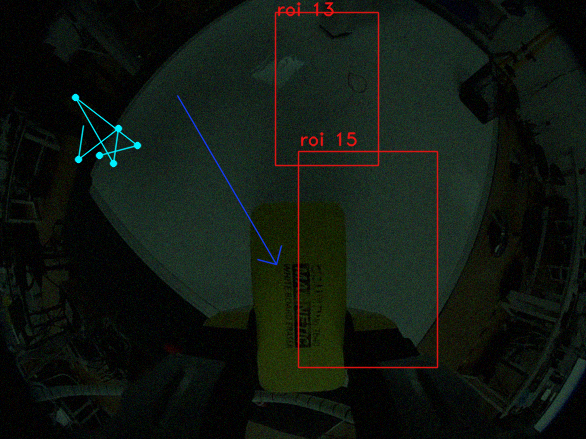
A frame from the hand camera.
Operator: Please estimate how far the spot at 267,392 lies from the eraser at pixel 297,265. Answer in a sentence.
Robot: That's roughly 25.3 centimeters.
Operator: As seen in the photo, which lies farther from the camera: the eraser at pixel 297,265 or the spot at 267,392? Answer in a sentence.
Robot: The spot at 267,392 is further away.
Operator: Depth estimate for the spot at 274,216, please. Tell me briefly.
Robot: Roughly 10.1 centimeters from the viewpoint.
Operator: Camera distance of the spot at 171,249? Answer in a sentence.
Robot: The depth is 21.9 centimeters.
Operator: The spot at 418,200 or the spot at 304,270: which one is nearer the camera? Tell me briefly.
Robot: the spot at 304,270
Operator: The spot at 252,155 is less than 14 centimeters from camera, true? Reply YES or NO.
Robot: NO
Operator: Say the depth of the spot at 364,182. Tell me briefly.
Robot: Approximately 21.8 centimeters.
